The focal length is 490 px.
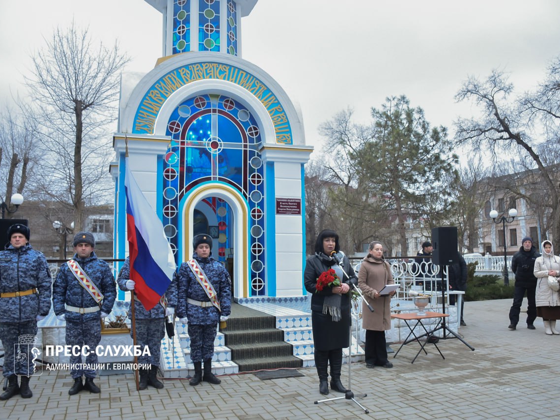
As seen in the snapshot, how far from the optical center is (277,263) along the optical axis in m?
10.2

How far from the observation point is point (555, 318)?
9.24m

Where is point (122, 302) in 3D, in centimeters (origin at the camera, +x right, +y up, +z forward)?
(-291, -171, 903)

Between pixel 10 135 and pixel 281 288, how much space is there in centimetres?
1832

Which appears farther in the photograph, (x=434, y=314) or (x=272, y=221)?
(x=272, y=221)

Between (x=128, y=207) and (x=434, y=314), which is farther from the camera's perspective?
(x=434, y=314)

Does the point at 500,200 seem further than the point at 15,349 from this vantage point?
Yes

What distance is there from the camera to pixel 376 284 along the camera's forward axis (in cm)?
695

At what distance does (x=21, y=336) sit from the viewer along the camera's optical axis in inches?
220

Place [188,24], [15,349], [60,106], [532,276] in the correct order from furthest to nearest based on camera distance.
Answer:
[60,106] > [188,24] > [532,276] > [15,349]

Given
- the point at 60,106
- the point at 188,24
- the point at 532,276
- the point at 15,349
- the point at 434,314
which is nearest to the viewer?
the point at 15,349

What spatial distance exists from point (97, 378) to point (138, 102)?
5.48 m

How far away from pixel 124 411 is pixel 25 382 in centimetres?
137

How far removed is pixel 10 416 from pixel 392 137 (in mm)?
23623

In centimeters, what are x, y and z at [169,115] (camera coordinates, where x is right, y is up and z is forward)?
(-223, 191, 989)

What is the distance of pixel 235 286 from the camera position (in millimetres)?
10218

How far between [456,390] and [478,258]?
23.8 meters

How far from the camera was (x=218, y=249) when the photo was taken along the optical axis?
37.5 ft

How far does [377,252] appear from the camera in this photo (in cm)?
697

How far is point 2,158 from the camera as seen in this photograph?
75.0 ft

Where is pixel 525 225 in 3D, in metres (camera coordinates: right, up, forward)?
(22.06, -1.37, 43.69)

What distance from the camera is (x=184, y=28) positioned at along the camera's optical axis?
11985 millimetres

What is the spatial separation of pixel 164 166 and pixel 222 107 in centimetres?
187
